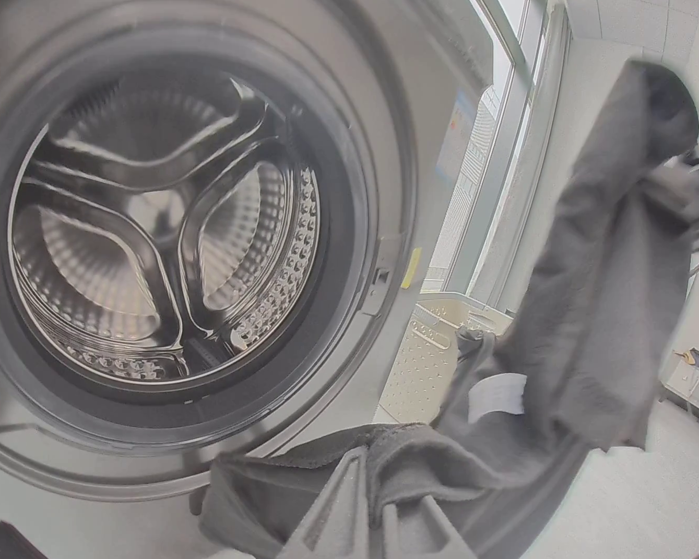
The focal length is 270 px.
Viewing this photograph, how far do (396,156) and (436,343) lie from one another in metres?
0.477

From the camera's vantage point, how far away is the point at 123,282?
364 millimetres

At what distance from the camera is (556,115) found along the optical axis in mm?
1681

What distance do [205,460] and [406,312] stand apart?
31.4 centimetres

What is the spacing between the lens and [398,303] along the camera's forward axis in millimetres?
359

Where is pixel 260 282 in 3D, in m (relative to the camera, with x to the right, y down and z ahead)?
(-0.183, 0.004, 0.547)

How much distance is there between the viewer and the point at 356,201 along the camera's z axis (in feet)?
0.825

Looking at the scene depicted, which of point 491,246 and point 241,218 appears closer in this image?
point 241,218

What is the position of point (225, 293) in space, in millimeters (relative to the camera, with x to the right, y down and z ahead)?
(-248, 24, 520)

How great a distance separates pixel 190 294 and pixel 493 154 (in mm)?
2010

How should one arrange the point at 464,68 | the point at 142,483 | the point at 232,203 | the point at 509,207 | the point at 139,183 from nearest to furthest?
the point at 142,483 < the point at 464,68 < the point at 139,183 < the point at 232,203 < the point at 509,207

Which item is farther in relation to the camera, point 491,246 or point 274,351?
point 491,246

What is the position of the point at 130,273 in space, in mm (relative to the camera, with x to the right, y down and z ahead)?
(-350, -17, 370)

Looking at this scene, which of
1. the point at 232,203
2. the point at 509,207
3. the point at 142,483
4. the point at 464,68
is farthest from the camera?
the point at 509,207

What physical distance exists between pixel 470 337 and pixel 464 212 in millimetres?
1490

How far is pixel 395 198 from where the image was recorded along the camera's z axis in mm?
287

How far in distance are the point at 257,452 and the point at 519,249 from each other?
2.271 meters

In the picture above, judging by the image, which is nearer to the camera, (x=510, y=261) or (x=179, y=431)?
(x=179, y=431)

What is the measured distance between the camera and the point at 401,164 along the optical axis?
0.885 ft

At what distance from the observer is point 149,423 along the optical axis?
0.190 m

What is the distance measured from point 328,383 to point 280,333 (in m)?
0.087

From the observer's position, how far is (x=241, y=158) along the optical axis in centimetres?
43.4

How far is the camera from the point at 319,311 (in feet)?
1.016
